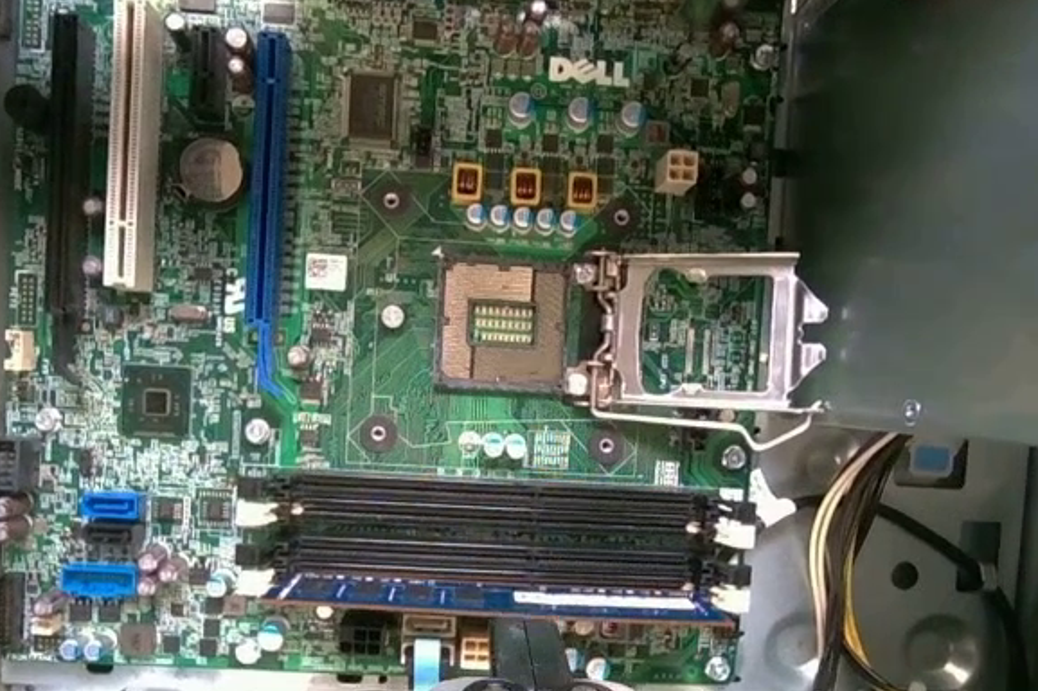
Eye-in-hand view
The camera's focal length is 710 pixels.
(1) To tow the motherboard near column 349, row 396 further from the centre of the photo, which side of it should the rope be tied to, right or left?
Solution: Left
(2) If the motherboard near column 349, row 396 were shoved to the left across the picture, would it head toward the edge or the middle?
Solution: The edge
